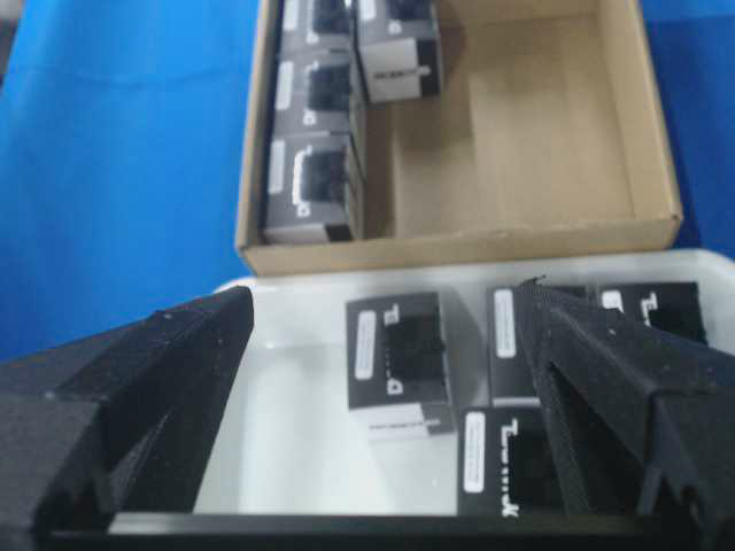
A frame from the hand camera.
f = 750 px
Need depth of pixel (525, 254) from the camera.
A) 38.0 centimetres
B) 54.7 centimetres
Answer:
A
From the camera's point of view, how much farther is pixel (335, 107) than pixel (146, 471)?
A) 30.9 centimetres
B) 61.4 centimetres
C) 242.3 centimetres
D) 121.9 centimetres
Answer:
A
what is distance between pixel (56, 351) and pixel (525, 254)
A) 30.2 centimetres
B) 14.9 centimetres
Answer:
A
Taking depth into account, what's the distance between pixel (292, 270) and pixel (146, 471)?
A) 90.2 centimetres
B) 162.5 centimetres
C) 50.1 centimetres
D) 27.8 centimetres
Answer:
D
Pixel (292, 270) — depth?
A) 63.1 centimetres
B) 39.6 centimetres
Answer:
B
